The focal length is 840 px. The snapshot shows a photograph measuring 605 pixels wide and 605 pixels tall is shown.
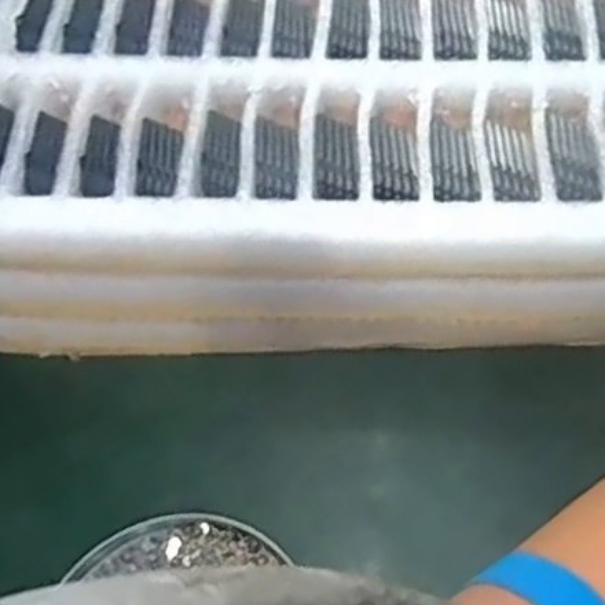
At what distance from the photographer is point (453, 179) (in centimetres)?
34.6

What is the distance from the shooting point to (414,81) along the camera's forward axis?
14.81 inches

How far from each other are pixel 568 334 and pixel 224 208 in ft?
0.561

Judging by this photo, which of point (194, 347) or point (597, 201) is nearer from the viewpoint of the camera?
point (597, 201)

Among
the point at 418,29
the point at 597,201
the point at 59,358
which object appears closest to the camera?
the point at 597,201

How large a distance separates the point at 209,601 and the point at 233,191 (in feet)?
0.913

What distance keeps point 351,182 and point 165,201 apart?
76mm

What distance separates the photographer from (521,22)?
0.384m

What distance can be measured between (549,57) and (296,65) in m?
0.115

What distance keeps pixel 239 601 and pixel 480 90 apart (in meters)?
0.319

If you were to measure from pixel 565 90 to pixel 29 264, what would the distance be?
24.5cm

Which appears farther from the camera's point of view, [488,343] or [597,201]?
[488,343]

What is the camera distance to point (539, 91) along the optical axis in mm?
364

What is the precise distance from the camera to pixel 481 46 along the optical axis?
14.93 inches

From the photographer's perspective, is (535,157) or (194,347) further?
(194,347)

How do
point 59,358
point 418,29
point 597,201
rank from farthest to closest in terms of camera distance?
point 59,358 > point 418,29 > point 597,201

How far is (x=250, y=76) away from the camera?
1.260 ft

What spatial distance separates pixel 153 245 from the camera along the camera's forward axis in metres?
0.354

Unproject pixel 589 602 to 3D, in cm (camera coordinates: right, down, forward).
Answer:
(9.2, 9.7, 26.1)

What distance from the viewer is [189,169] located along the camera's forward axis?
1.193ft

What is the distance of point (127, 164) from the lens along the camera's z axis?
0.367m

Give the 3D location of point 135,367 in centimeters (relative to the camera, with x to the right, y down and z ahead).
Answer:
(-8.1, 3.2, 43.0)

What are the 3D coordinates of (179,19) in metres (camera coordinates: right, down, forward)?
(-0.057, -0.135, 0.415)
